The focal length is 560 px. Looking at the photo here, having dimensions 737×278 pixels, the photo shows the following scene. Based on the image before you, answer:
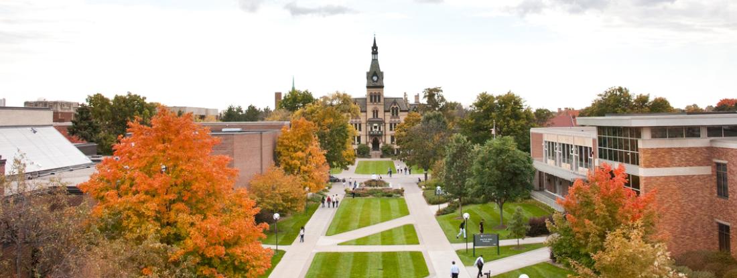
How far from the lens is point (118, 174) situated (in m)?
19.4

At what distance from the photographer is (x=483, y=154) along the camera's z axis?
36.8 meters

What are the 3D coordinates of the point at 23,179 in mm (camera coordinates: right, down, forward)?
(-8884, 1053, 14367)

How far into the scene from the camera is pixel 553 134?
150 feet

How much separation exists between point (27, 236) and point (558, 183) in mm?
40223

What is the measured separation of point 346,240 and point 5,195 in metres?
22.7

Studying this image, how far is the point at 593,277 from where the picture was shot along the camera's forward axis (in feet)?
54.1

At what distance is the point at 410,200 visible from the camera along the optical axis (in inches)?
2114

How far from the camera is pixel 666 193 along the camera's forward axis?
26.9 metres

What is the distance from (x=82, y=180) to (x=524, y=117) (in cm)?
4841

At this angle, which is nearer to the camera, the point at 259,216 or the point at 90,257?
the point at 90,257

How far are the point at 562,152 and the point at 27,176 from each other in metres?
36.3

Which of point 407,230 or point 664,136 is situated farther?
point 407,230

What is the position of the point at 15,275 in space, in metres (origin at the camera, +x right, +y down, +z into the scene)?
(-9.08, 3.52, 14.35)

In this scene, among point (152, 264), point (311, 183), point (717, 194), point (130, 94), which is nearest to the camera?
point (152, 264)

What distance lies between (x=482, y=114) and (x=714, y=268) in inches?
1661

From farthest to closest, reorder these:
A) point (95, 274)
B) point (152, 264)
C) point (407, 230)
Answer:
point (407, 230)
point (152, 264)
point (95, 274)

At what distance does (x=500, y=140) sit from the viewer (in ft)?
120

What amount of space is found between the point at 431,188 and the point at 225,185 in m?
42.7

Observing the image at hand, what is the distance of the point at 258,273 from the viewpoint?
19.9 meters

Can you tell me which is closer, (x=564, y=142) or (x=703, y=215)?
(x=703, y=215)

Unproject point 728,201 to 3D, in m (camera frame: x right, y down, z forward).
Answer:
(16.49, 2.85, 25.53)

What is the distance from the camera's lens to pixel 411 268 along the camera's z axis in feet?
92.6
